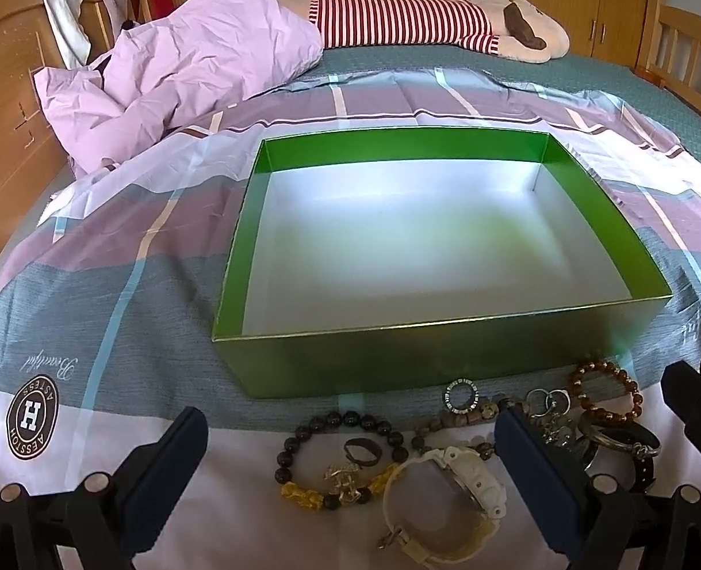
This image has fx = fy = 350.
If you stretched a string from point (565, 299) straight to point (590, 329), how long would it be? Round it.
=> 8 cm
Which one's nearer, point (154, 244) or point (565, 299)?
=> point (565, 299)
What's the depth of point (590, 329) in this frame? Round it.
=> 18 cm
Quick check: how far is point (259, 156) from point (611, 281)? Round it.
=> 30 cm
